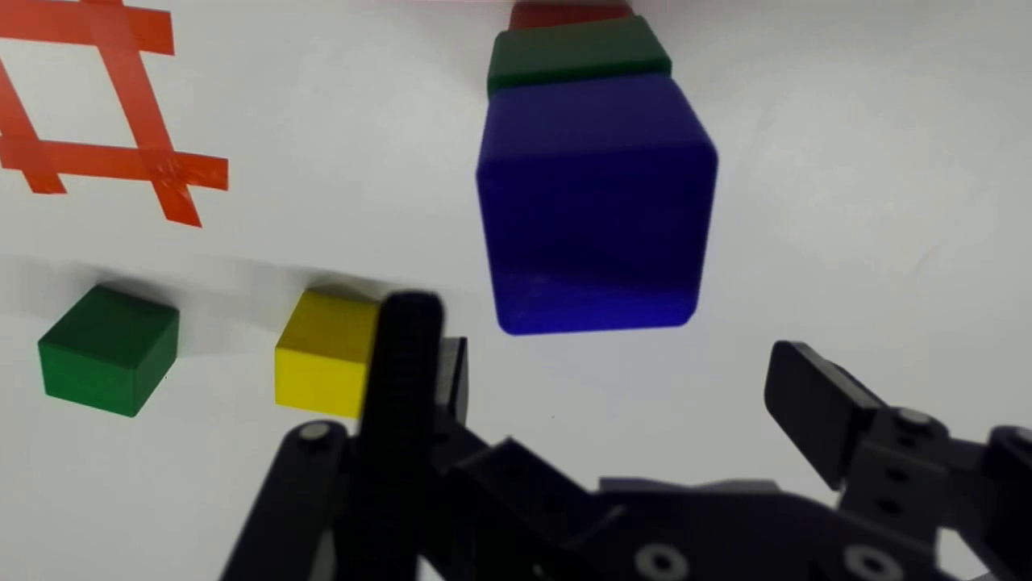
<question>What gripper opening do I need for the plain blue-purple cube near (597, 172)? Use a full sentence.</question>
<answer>From the image, the width of the plain blue-purple cube near (597, 172) is estimated at 4.9 cm.</answer>
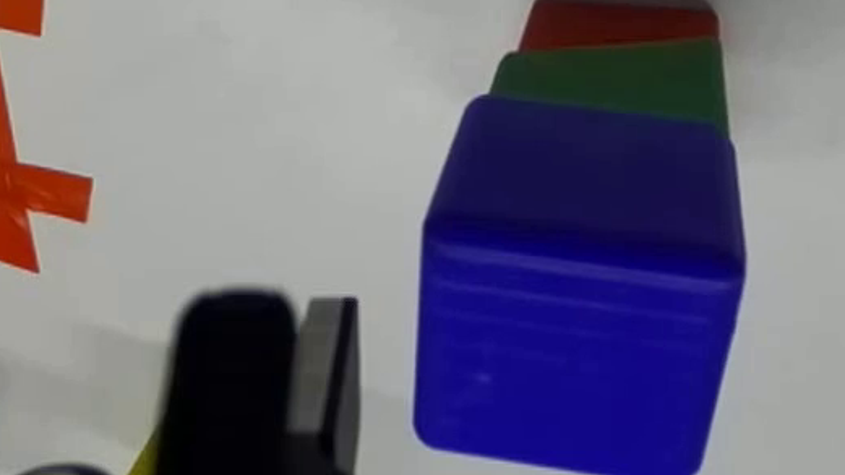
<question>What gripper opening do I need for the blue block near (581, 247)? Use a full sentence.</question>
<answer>From the image, the width of the blue block near (581, 247) is estimated at 4.9 cm.</answer>
